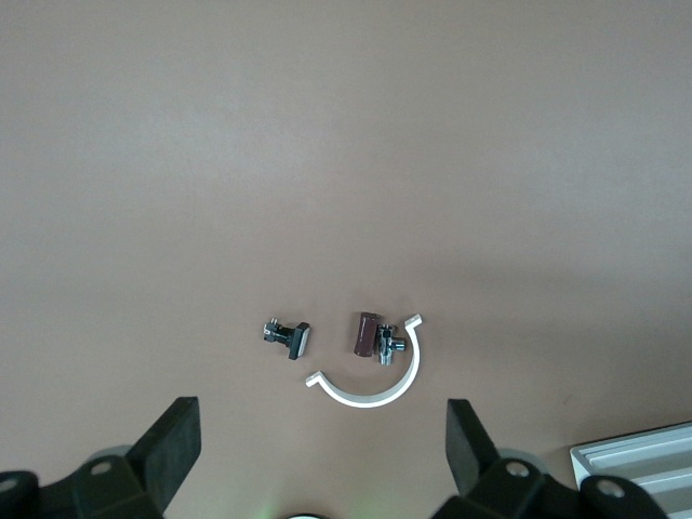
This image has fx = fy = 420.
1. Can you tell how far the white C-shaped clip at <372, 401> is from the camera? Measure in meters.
0.640 m.
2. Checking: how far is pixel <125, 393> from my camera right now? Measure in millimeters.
661 mm.
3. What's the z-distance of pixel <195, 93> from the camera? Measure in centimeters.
58.8 cm.
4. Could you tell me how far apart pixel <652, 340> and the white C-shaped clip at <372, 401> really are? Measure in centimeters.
43.6 cm.
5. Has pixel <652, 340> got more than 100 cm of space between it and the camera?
No.
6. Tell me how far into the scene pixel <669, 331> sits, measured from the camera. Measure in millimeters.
629 mm.
